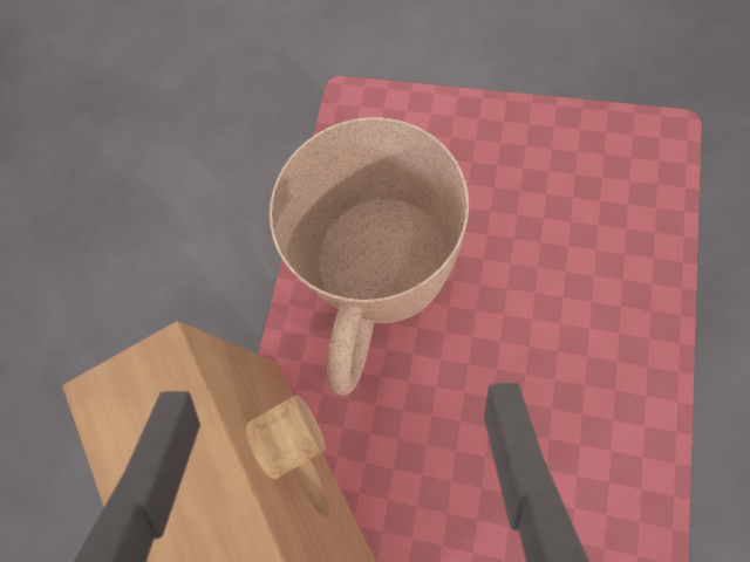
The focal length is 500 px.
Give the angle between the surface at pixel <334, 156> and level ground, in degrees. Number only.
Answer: 87
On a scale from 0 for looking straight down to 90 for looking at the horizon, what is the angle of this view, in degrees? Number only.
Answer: 17
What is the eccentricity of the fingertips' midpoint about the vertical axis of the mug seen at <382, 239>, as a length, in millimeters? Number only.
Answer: 82
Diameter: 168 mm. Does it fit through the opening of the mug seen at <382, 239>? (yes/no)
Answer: No
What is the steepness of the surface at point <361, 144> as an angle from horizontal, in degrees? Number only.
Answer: 87
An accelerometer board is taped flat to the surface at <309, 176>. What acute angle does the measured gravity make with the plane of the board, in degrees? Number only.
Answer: 3
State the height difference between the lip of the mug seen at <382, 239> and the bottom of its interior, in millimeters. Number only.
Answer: 68
